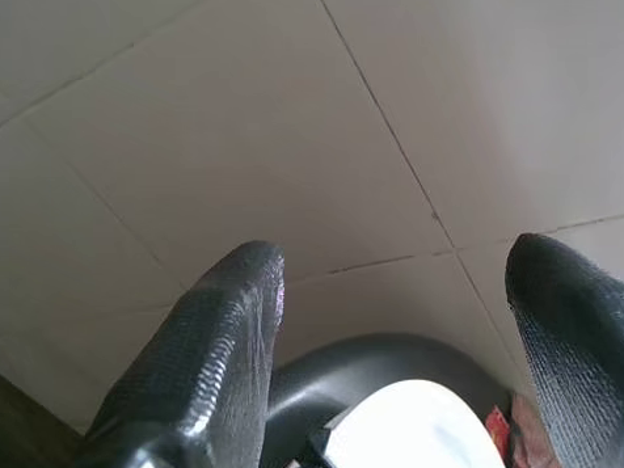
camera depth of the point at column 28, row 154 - 0.437 metres
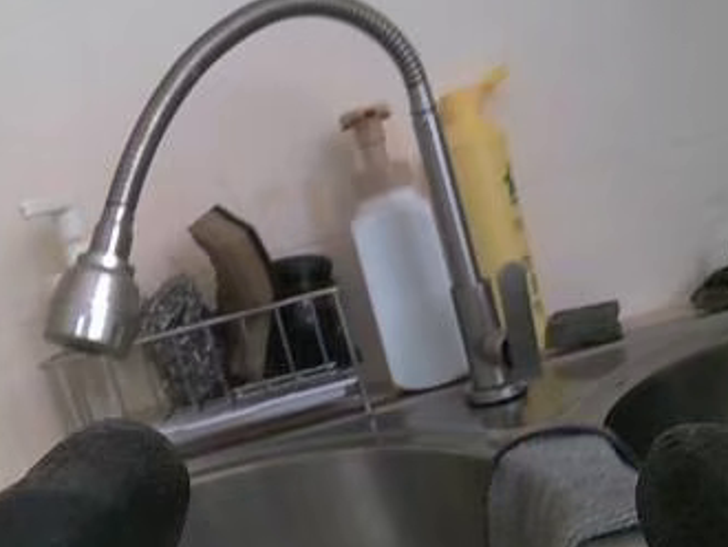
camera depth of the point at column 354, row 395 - 0.571 metres
